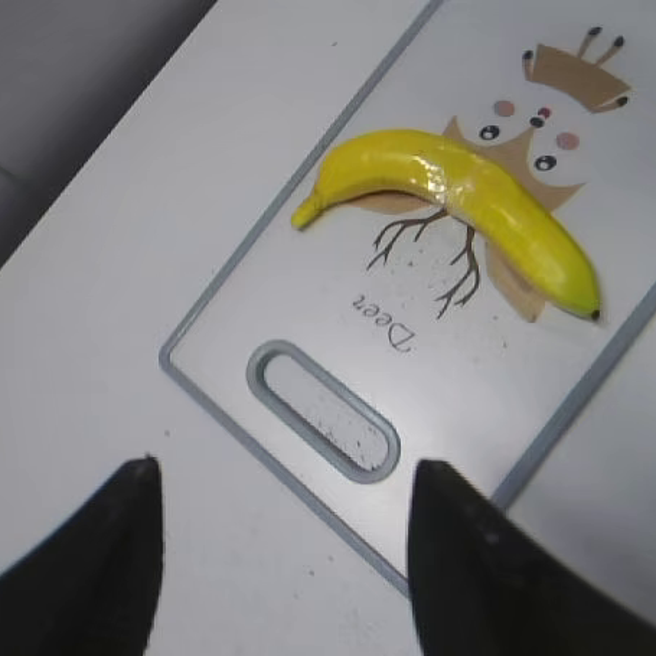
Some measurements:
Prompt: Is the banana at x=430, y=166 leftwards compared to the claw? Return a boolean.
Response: False

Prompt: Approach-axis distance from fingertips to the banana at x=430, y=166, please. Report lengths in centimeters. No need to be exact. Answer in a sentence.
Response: Looking down the gripper's axis, the fingertips are behind the banana at x=430, y=166 by 30 cm.

